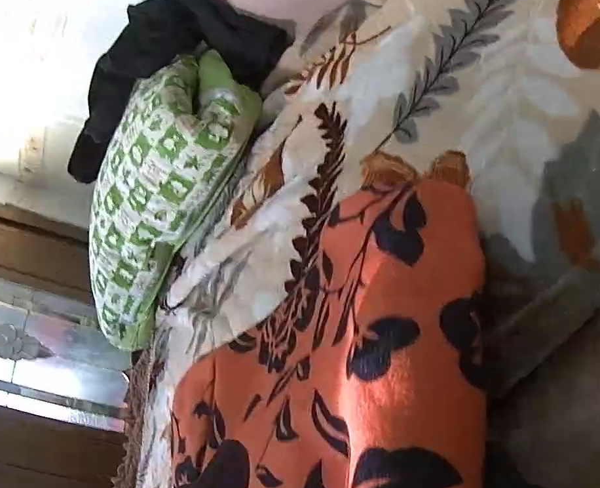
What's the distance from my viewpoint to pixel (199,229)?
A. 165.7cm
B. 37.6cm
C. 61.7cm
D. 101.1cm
C
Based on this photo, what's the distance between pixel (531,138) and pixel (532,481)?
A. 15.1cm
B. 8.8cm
A
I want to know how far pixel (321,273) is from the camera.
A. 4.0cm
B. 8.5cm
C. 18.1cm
C
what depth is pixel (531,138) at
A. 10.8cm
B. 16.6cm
B
